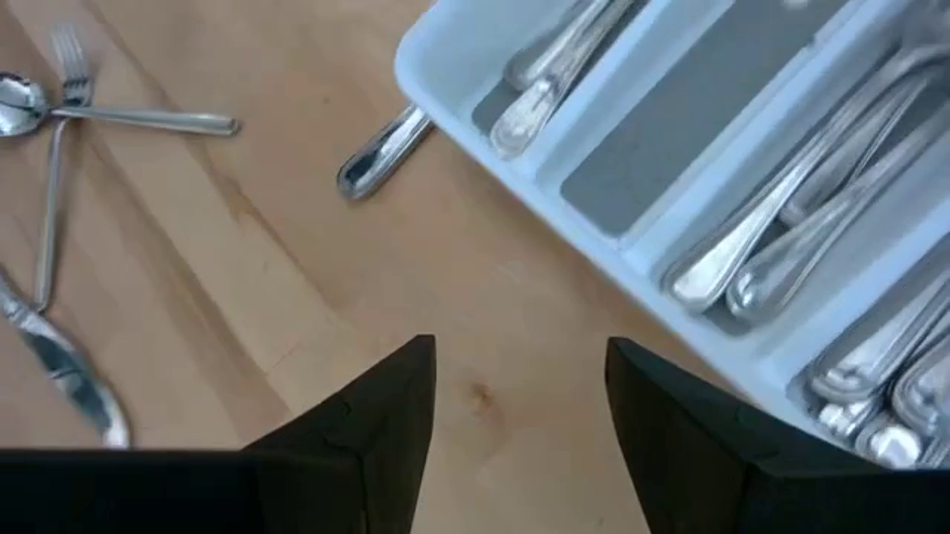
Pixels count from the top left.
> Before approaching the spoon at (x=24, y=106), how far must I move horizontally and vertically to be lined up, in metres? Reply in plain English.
That's 0.290 m to the left and 0.047 m up.
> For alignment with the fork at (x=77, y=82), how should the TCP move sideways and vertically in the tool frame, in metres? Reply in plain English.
That's 0.261 m to the left and 0.061 m up.
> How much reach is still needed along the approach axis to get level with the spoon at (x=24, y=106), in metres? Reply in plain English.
0.213 m.
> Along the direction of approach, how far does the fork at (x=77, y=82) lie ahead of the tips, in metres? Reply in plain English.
Still 0.224 m.
